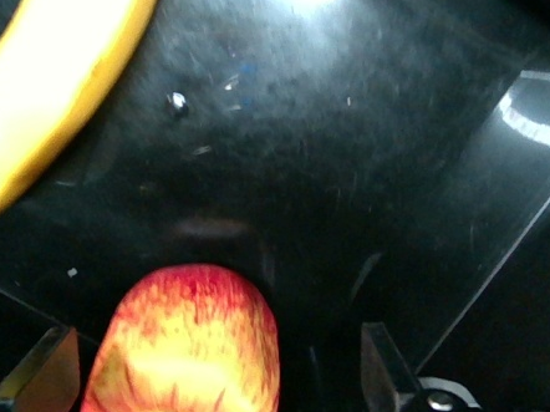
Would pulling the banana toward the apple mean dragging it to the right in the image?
yes
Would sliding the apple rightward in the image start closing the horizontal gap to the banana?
no
